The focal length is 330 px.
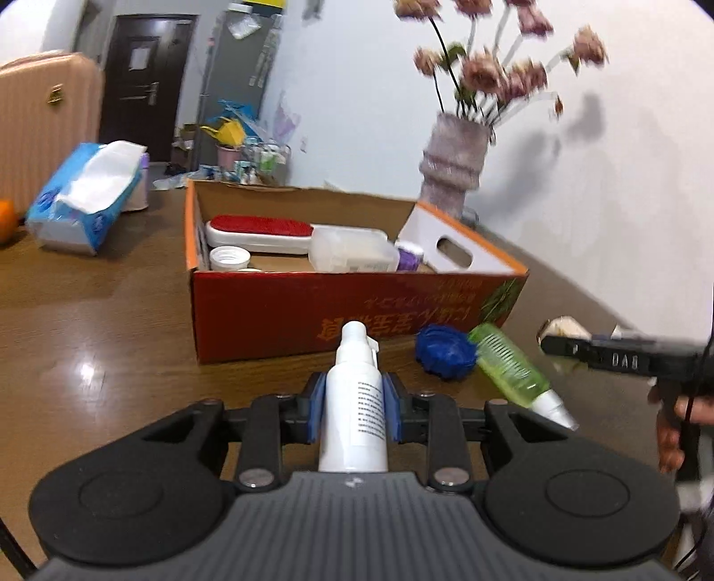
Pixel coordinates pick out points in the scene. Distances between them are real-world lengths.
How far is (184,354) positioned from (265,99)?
9.543 ft

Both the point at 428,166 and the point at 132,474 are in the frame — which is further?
the point at 428,166

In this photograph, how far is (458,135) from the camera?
585 mm

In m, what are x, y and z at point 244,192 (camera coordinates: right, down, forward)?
(-0.133, -0.126, 0.371)

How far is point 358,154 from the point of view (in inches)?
53.26

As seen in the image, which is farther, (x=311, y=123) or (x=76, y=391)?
(x=311, y=123)

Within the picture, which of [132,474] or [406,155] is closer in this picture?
[132,474]

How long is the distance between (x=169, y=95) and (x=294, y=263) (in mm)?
4533

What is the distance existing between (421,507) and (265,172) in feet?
6.830

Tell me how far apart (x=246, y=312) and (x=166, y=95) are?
15.317 ft

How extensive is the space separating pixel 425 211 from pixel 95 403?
45.6 centimetres

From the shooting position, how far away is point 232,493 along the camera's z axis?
0.182ft

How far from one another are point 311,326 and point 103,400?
152 mm

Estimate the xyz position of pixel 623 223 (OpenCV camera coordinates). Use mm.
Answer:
(546, -153, 505)

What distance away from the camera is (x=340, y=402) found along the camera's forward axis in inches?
4.78

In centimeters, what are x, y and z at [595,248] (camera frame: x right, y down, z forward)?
(51.0, -10.6, 57.3)

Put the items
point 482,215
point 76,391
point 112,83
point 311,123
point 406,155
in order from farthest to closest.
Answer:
1. point 112,83
2. point 311,123
3. point 406,155
4. point 482,215
5. point 76,391

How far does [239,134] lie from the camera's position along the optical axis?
2.236 m

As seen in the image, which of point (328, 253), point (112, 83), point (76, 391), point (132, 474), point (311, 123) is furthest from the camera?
point (112, 83)

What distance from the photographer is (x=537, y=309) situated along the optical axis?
17.14 inches

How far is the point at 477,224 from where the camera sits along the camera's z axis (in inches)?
32.99

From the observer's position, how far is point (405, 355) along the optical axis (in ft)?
0.896

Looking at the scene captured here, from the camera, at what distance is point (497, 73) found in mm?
393
